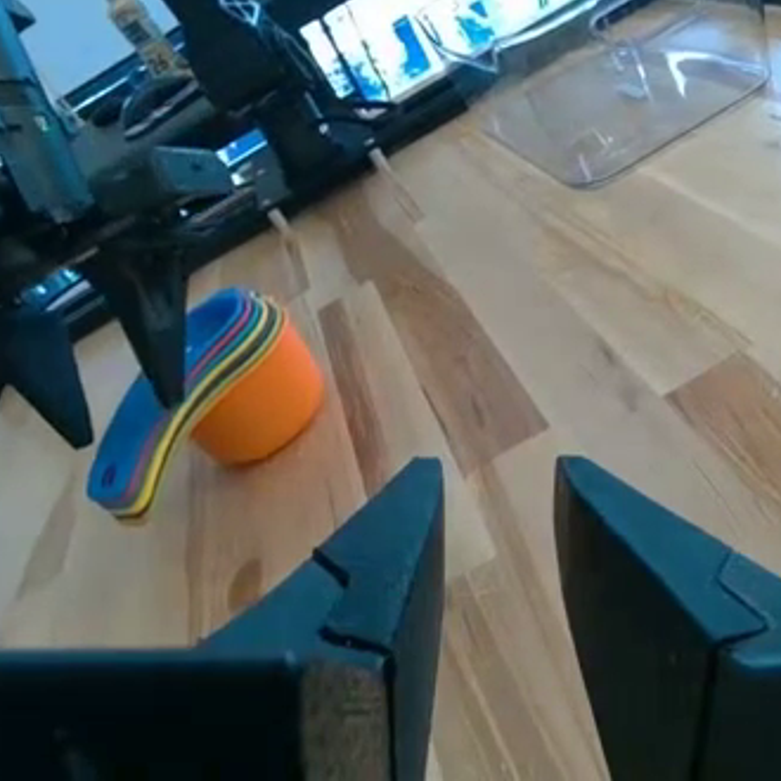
### Is the target, the nested measuring cups located at (211, 386), left or right of where the fingers are?
left

### How much does the wrist need to advance for the fingertips to be even with the nested measuring cups located at (211, 386)? Give it in centimeters. Digits only.
25.1

